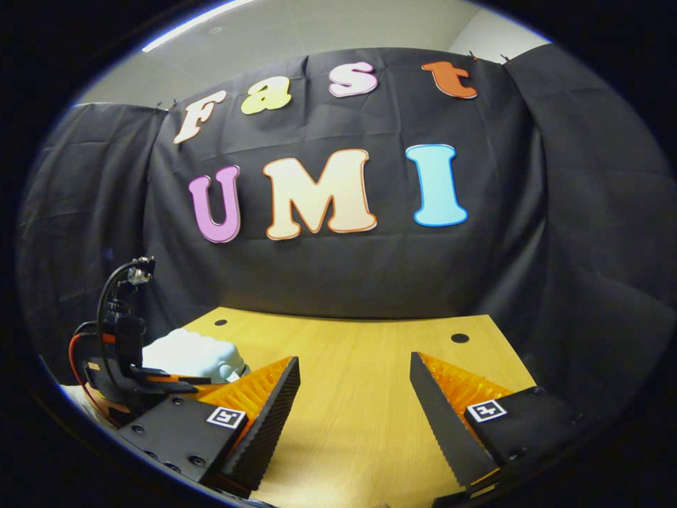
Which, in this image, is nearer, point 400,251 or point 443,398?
point 443,398

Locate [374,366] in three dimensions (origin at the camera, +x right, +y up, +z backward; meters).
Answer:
(0.086, -0.312, -0.482)

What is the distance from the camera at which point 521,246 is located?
61.0 centimetres

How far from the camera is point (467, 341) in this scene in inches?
20.50

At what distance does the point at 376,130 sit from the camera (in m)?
0.63

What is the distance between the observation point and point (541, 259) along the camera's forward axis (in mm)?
588

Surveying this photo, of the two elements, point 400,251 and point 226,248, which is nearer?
point 400,251

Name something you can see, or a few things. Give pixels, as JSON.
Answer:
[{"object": "pale ceiling", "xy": [324, 29]}]

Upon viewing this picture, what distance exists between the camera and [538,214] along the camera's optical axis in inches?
22.72

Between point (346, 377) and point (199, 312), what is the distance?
2.512ft

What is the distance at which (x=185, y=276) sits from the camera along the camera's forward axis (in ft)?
2.72

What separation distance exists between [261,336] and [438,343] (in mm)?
538

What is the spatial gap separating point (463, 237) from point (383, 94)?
63.7 cm

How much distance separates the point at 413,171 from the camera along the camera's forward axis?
0.63 meters

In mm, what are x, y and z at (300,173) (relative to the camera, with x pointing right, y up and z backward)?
(-125, 294, -680)

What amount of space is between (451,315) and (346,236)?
47.5cm

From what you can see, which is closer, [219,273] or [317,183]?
[317,183]

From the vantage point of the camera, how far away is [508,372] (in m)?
0.35
